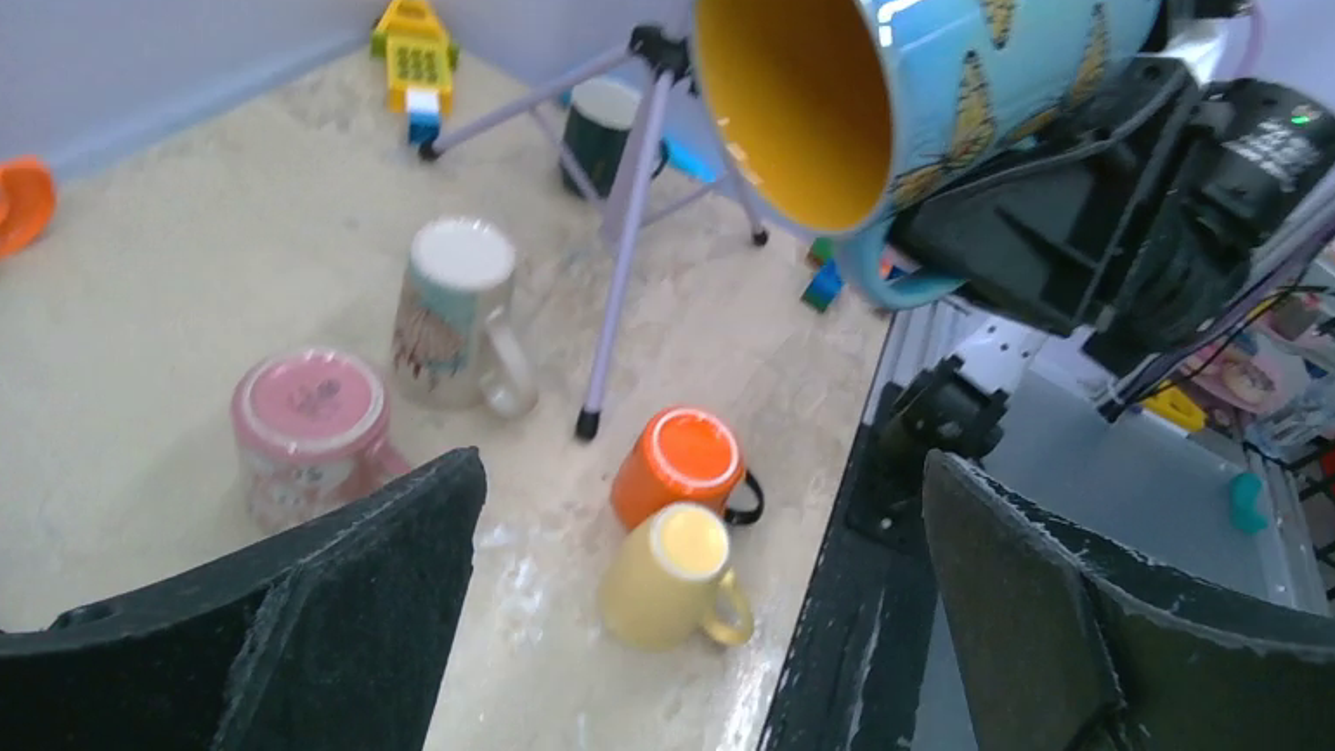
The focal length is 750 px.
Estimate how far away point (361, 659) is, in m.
0.098
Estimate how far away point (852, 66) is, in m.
0.219
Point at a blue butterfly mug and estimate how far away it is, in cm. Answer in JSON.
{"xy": [900, 39], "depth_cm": 16.0}
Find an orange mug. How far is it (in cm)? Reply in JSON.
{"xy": [682, 465], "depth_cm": 55.5}
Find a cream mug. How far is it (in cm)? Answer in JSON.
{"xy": [462, 365], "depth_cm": 57.2}
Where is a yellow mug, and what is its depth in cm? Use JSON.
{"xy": [671, 578], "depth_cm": 48.3}
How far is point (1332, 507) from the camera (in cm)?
224.0
